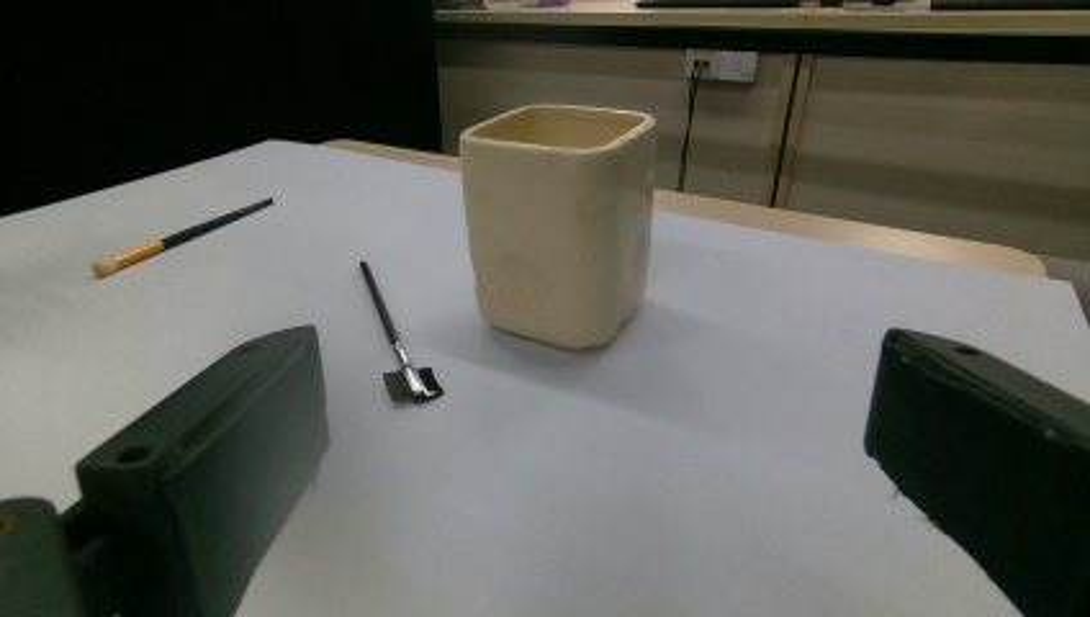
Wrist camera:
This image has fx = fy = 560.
**Question:** For a 4 centimeters opening, is the cream square cup narrow enough?
**Answer:** nope

**Question:** From where this photo was taken, how far away is the cream square cup?
**Answer:** 25.4 centimeters

**Question:** At what distance from the camera does the thin black brush appear?
**Answer:** 30.9 centimeters

